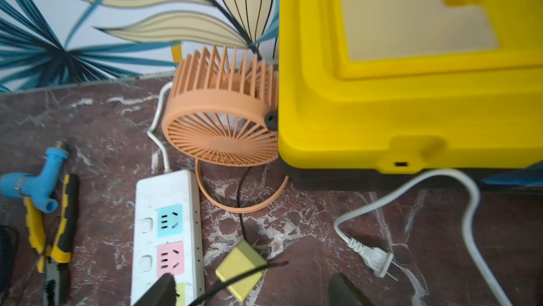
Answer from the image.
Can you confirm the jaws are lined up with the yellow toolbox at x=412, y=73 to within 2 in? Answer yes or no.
no
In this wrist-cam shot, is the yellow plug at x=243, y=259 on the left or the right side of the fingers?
Easy: left.
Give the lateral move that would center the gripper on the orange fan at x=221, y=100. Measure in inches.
Estimate: 1.0 in left.
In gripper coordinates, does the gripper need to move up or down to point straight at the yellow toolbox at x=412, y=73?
It's up in the gripper's frame.
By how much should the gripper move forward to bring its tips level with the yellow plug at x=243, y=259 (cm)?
10.1 cm or so.
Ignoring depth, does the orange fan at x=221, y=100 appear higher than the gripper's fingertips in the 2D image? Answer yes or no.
Yes.
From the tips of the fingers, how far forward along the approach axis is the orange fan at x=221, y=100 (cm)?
10.3 cm from the fingertips.
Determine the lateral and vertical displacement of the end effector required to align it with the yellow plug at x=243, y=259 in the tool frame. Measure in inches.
It's 0.4 in left and 4.0 in down in the gripper's frame.
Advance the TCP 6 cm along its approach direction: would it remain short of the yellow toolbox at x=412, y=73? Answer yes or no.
no
